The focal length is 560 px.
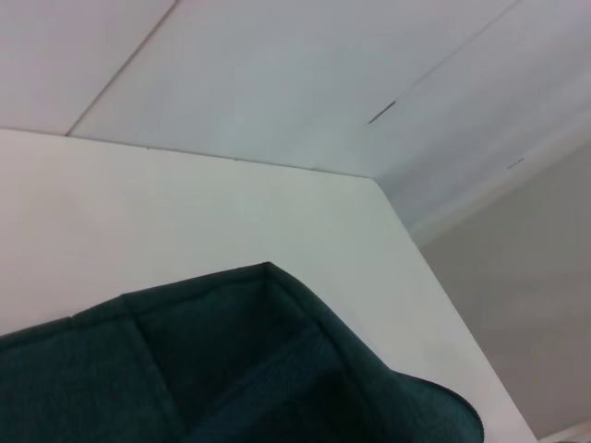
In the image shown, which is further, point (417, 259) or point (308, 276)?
point (417, 259)

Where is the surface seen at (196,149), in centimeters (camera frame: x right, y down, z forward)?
(-9.3, -7.5, 56.4)

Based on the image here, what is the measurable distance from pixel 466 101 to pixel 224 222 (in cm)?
43.6

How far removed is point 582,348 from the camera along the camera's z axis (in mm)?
1388

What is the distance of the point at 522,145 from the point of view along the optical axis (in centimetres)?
114.4

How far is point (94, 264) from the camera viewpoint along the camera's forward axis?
39.6 cm

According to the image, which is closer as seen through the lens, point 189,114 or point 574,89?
point 189,114

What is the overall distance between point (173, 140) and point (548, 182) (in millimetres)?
1155

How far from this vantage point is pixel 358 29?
1.651 ft

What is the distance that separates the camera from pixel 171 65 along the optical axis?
0.430 meters

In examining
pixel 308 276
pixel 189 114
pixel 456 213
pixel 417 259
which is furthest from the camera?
pixel 456 213

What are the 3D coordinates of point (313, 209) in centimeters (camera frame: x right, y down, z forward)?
(3.0, -1.9, 70.3)

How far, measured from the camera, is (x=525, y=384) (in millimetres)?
1447

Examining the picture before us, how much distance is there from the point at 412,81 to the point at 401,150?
21.3 centimetres

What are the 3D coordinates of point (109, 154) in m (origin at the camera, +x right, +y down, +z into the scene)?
(-0.151, -0.059, 0.475)

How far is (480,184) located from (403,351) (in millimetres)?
728

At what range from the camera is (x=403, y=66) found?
0.611 m

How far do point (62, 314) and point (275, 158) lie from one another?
36.7cm

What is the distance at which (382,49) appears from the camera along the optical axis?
21.93 inches

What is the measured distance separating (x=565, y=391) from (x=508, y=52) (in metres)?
1.023

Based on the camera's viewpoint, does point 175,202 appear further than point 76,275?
Yes

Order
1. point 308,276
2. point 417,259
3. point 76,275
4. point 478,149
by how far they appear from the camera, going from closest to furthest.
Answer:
1. point 76,275
2. point 308,276
3. point 417,259
4. point 478,149

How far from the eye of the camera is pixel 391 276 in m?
0.758
